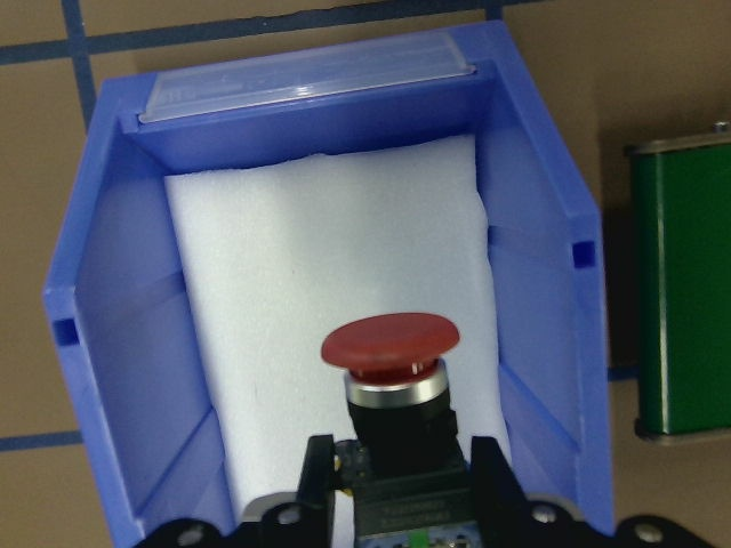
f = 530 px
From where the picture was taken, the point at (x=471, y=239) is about 29.7cm away.
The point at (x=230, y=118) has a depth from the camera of 25.2cm.
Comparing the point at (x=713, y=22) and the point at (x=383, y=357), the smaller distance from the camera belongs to the point at (x=383, y=357).
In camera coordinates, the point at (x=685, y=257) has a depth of 26.5cm.
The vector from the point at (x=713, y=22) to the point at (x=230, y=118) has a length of 28.7cm.
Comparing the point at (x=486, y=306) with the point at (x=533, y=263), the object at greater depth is the point at (x=486, y=306).
